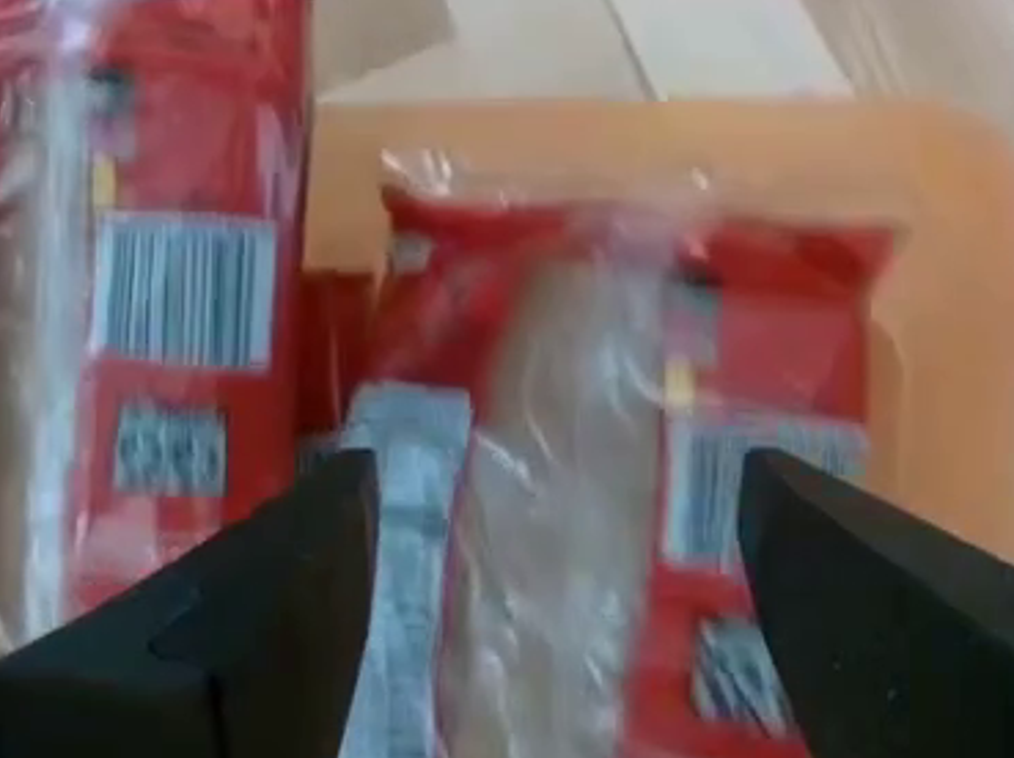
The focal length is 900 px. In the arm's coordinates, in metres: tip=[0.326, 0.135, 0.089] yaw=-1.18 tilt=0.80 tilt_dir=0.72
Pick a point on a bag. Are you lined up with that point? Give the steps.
Bag: pixel (553, 391)
Going straight down, the gripper lands at: (635, 554)
Offset right in the image: about -0.011 m
Offset up in the image: about 0.027 m
Image right, in the arm's axes = (cos(yaw), sin(yaw)) = (cos(-1.18), sin(-1.18)) = (0.381, -0.925)
Image up, in the arm's axes = (-sin(yaw), cos(yaw)) = (0.925, 0.381)
Move = offset right * image right + offset up * image up = -0.011 * (0.381, -0.925) + 0.027 * (0.925, 0.381) = (0.021, 0.020) m
New position = tip + move = (0.326, 0.135) + (0.021, 0.020) = (0.347, 0.155) m
Length of the move = sqrt(0.021^2 + 0.020^2) = 0.029 m
Lined up (within 0.02 m)? 0.029 >= 0.02, so no
